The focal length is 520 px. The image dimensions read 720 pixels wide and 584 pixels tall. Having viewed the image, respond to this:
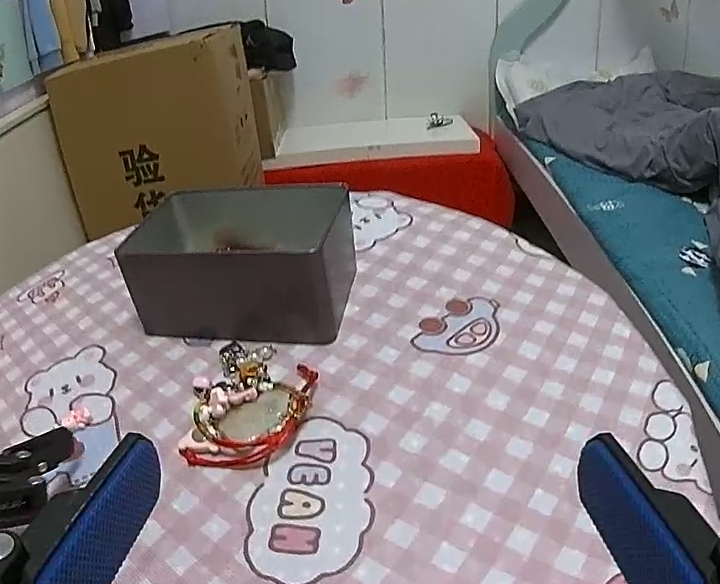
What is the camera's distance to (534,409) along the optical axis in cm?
26.7

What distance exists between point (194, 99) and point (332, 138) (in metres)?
0.649

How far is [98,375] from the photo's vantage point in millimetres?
317

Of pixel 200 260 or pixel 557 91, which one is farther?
pixel 557 91

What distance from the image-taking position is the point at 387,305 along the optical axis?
0.354 metres

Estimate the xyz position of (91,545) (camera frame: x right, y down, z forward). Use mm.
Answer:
(-47, 44, 74)

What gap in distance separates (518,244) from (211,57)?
0.896m

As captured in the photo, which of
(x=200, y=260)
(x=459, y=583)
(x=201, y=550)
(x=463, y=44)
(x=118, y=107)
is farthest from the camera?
(x=463, y=44)

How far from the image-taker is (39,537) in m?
0.068

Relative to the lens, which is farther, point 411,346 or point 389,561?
point 411,346

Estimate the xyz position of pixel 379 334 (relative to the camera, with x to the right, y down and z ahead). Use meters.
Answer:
(0.012, 0.027, 0.330)

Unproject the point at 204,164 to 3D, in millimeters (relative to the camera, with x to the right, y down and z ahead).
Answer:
(-364, -300, 1156)

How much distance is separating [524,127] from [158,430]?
1438 mm

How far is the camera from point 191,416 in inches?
11.15

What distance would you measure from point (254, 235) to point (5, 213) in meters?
0.866

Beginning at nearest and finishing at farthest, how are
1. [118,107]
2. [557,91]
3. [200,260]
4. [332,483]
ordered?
[332,483] → [200,260] → [118,107] → [557,91]

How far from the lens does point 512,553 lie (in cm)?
19.9

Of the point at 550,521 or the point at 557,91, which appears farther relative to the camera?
the point at 557,91

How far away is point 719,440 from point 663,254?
43.2 centimetres

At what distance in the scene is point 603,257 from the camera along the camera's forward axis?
955mm

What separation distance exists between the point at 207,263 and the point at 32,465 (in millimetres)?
157

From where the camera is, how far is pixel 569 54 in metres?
1.628

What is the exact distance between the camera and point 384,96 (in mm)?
1753
